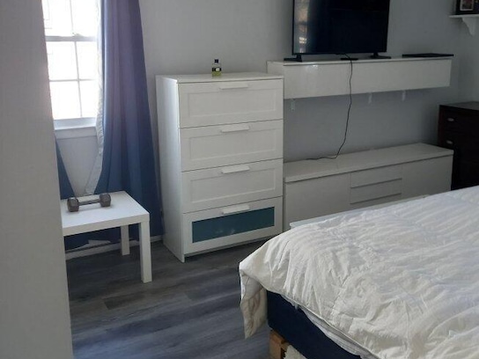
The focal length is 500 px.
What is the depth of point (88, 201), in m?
3.082
